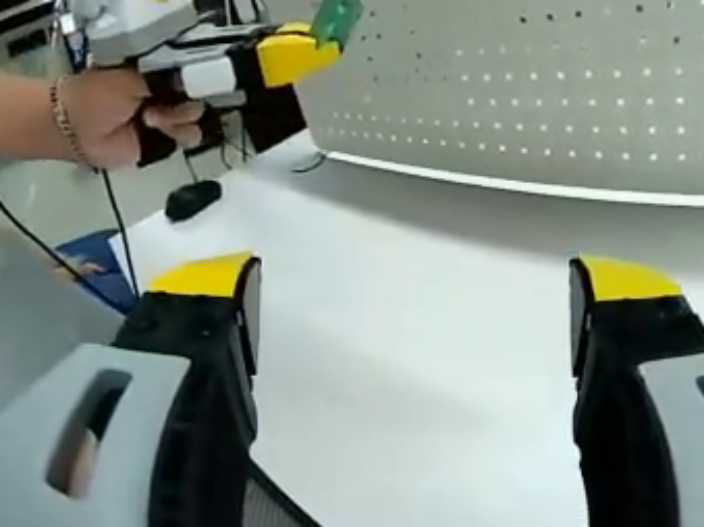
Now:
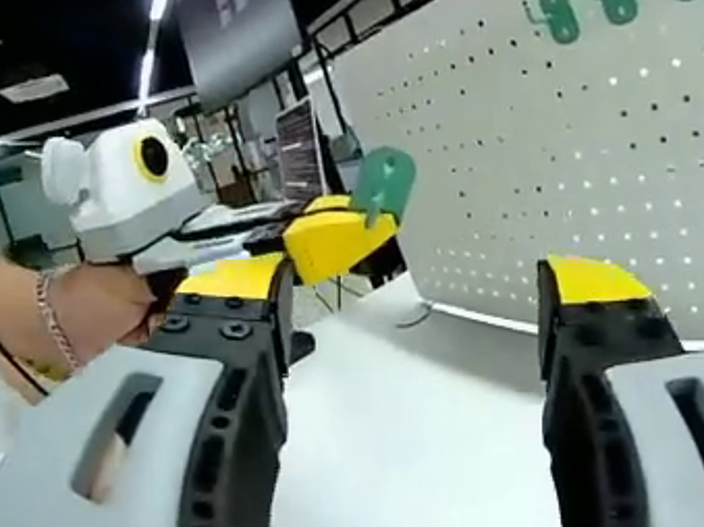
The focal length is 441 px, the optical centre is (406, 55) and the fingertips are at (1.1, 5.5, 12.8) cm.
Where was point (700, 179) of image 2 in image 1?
[579, 54]
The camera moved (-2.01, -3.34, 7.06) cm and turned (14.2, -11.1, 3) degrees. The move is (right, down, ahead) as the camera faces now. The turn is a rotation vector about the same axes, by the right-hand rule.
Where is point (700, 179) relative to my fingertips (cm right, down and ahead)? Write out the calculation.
Match in image 1: (579, 54)
Lens distortion: too large to triangulate
Estimated depth ~ 25.1 cm
Right of the camera ~ 20.7 cm
Down from the camera ~ 8.7 cm
From the fingertips = (right, down, depth) - fingertips = (20.7, 8.7, 25.1) - (1.1, 5.5, 12.8) = (19.6, 3.2, 12.3) cm
Would closing now pinch that exact spot? no
